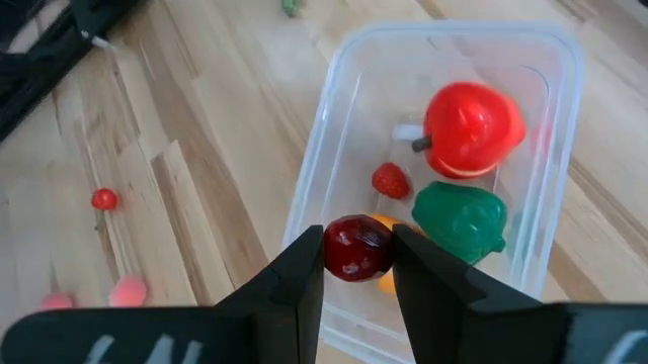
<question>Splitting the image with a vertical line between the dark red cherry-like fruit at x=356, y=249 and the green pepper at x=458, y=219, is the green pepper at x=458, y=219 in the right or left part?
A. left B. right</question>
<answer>B</answer>
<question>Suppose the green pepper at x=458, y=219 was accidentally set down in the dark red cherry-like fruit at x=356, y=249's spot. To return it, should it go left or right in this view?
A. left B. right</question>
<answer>B</answer>
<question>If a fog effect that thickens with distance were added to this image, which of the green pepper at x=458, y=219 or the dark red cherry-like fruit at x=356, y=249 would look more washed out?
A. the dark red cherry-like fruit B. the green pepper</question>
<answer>B</answer>
